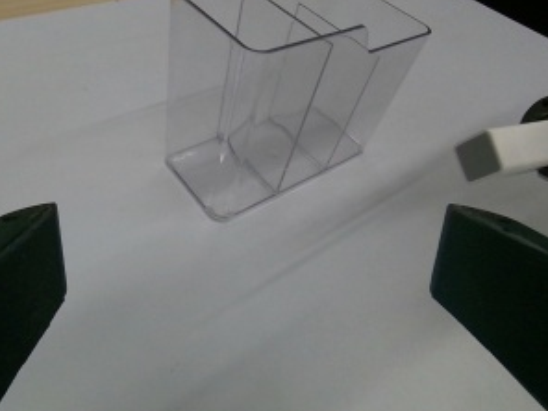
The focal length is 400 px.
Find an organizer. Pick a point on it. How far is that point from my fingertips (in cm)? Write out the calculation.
Where the fingertips would meet: pixel (258, 223), depth: about 11.2 cm
Organizer: pixel (291, 63), depth: about 15.8 cm
Ahead = object depth - fingertip depth = 15.8 - 11.2 = 4.6 cm
Right of the fingertips: about 1.7 cm
Down from the fingertips: about -6.2 cm
Total distance = sqrt(ahead^2 + right^2 + down^2) = sqrt(4.6^2 + 1.7^2 + (-6.2)^2) = 7.9 cm
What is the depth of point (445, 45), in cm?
39.6
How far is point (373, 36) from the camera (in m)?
0.228
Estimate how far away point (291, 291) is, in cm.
20.1
